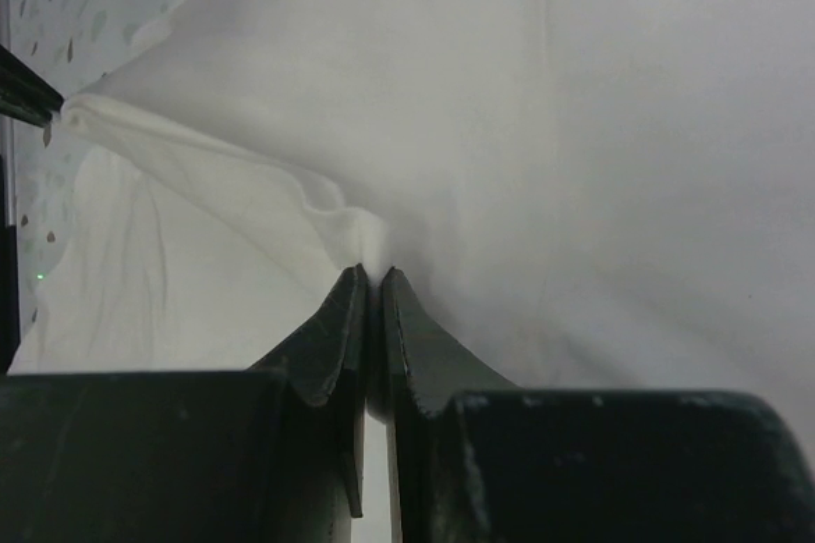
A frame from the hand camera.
How far are the tips of the gripper jaws from the cloth at (509, 84)?
Answer: 73 mm
